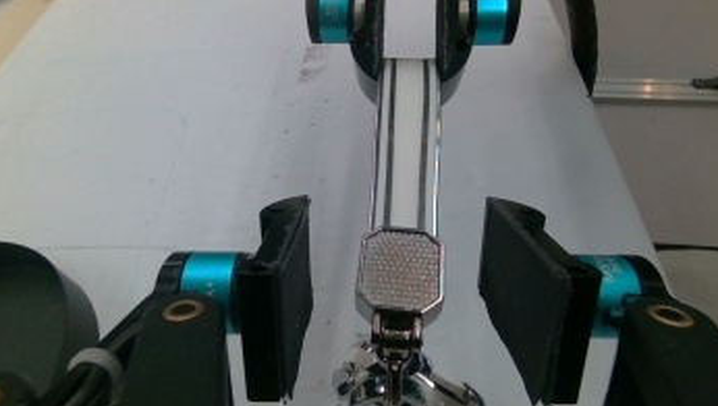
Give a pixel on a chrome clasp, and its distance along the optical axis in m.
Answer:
(411, 398), 0.105 m

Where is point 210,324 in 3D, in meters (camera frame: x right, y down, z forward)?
(-0.021, 0.018, 0.065)

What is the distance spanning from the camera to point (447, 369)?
0.224m

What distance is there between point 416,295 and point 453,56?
2.79 inches

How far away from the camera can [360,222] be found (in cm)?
27.9

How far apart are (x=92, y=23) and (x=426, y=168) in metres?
0.460

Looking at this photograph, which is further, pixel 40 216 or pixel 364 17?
pixel 40 216

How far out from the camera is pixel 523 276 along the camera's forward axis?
8.7cm

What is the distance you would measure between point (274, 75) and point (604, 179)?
0.846ft

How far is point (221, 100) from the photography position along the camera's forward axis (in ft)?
1.176

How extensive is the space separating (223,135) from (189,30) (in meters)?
0.155

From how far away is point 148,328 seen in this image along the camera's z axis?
0.208 ft

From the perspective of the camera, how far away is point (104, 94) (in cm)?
37.3

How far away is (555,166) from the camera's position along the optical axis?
297 mm

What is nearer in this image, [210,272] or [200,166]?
[210,272]

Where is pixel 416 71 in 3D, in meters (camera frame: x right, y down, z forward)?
(0.016, -0.038, 0.130)

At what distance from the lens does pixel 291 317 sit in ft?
0.277

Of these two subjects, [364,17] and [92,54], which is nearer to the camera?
[364,17]
